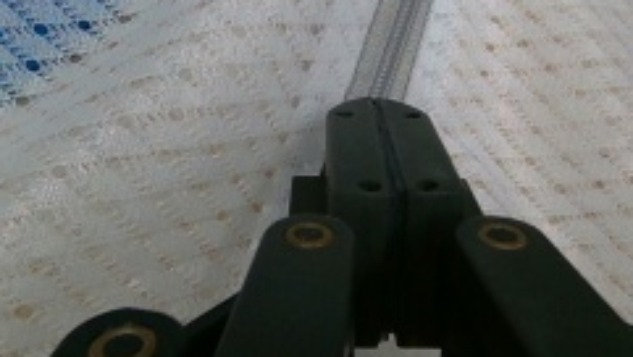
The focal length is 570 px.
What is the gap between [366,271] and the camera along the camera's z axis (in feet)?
0.252

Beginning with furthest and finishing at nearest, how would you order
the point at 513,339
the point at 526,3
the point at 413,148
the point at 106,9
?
the point at 526,3
the point at 106,9
the point at 413,148
the point at 513,339

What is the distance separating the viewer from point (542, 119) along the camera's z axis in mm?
122

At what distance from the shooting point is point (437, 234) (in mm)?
75

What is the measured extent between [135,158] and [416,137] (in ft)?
0.167

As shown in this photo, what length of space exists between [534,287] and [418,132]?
0.117ft

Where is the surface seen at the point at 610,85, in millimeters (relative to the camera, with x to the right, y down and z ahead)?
(67, -21, 127)

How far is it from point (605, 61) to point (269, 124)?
0.261ft

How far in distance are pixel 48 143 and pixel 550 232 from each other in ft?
0.323

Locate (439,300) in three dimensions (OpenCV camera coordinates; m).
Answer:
(0.016, 0.016, 0.075)

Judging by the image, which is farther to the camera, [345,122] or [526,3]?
[526,3]

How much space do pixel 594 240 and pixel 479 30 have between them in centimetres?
5.1

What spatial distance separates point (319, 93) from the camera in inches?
4.29

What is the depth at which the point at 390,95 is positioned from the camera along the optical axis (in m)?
0.116

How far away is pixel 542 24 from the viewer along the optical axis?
127 millimetres

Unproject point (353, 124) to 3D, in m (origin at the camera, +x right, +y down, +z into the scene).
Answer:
(0.006, -0.009, 0.093)

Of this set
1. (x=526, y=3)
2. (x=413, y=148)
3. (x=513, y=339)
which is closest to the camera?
(x=513, y=339)

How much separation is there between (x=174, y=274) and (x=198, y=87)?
0.114 ft

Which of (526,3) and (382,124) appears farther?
(526,3)

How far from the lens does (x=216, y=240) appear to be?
0.344 feet

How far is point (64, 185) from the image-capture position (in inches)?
3.99

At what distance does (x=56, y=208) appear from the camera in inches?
3.96

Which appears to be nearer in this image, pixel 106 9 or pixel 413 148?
pixel 413 148
